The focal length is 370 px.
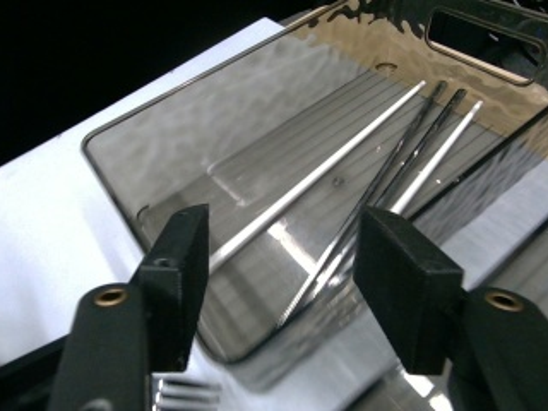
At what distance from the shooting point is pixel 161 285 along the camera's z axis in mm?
70

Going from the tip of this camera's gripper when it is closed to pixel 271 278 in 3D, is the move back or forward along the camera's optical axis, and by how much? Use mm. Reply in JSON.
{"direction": "forward", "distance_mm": 114}

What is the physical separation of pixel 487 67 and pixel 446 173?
86mm

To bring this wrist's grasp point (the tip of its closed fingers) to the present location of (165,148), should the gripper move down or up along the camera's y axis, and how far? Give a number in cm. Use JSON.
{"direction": "up", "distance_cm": 4.5}

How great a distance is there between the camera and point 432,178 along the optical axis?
0.844 ft

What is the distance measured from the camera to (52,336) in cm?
21.8

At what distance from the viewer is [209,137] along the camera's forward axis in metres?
0.264

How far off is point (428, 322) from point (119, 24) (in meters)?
0.511

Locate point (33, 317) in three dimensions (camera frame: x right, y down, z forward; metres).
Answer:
(-0.155, 0.072, 0.227)

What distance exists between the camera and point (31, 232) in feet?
0.875

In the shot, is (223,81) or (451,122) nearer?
(223,81)

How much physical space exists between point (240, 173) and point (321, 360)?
0.461 ft

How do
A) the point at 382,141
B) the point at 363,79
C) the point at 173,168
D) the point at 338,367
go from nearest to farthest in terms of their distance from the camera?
the point at 338,367 → the point at 173,168 → the point at 382,141 → the point at 363,79

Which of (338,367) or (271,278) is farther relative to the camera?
(271,278)

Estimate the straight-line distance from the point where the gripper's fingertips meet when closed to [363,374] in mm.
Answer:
120

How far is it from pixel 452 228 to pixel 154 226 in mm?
189

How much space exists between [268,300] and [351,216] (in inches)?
3.06

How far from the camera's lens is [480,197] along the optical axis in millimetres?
211

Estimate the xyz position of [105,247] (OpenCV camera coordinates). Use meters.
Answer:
(-0.118, 0.029, 0.253)

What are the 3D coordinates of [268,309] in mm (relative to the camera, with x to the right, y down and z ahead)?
(-4, 60, 216)

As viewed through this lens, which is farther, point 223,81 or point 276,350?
point 223,81

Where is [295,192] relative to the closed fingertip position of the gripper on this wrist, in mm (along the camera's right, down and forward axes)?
(14, -16, 148)

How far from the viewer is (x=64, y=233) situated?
0.864ft

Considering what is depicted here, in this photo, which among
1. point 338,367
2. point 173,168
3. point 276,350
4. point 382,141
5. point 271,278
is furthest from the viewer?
point 382,141

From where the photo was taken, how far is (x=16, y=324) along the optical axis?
0.740 feet

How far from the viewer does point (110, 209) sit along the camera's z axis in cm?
27.1

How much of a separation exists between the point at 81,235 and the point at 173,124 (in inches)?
4.27
